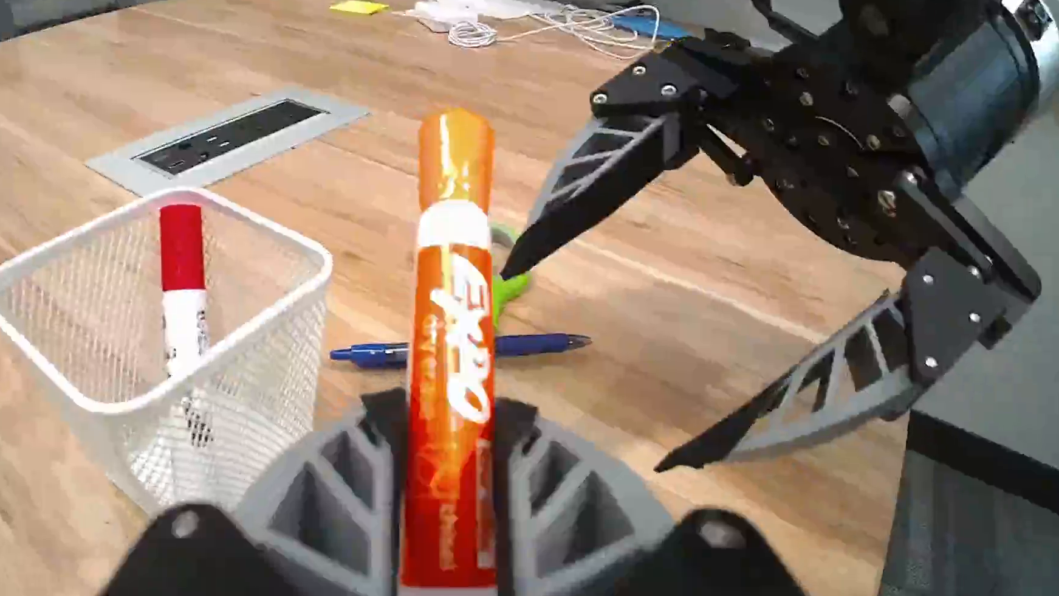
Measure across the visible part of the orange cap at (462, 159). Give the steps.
Physical size ≈ 1.7 cm
Edge pixels: (419, 158), (492, 161)
Size in pixels = √((492 - 419)² + (161 - 158)²) = 73 px
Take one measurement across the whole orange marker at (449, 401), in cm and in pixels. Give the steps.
Physical size ≈ 1.6 cm
Edge pixels: (409, 401), (494, 401)
Size in pixels = 494 - 409 = 85 px
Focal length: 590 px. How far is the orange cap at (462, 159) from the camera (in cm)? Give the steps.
Depth = focal length × physical size / size in pixels = 590 × 1.7 / 73 = 13.7 cm
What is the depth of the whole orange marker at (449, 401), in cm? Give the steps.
Depth = focal length × physical size / size in pixels = 590 × 1.6 / 85 = 11.1 cm
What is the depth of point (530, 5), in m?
1.069
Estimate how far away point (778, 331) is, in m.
0.365
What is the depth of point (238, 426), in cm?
19.8
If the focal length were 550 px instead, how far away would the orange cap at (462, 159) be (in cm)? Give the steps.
Depth = focal length × physical size / size in pixels = 550 × 1.7 / 73 = 12.8 cm
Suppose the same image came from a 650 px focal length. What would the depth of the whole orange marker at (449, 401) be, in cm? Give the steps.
Depth = focal length × physical size / size in pixels = 650 × 1.6 / 85 = 12.2 cm
